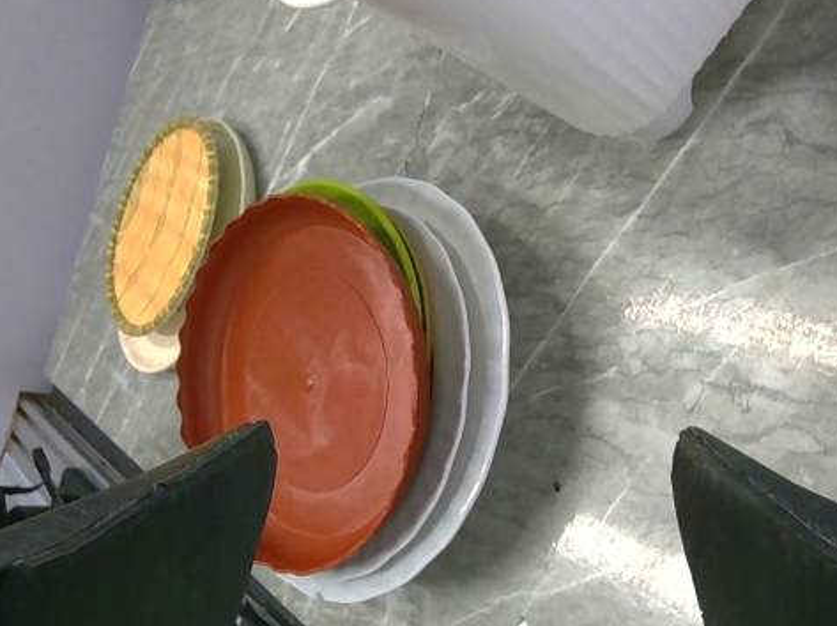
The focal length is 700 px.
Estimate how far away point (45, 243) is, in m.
0.74
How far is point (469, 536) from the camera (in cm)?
33.0
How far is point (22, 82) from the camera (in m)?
0.70
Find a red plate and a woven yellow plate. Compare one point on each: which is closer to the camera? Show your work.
Red plate: at (299, 335), depth ≈ 33.9 cm
Woven yellow plate: at (167, 207), depth ≈ 57.3 cm
Depths: 33.9 < 57.3
Closer to the camera: red plate
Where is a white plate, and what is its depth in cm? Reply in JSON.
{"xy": [406, 197], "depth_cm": 33.8}
